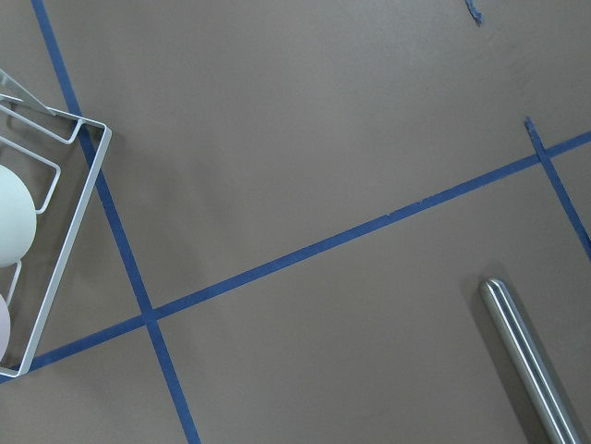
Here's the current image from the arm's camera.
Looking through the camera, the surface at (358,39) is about 42.6 centimeters away.
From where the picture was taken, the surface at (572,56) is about 43.7 centimeters away.
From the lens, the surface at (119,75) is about 40.6 centimeters away.
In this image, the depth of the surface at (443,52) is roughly 43.0 centimeters.
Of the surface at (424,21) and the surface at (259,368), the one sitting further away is the surface at (424,21).
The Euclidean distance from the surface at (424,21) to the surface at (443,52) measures 3.7 centimeters.
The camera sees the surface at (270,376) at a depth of 37.6 centimeters.
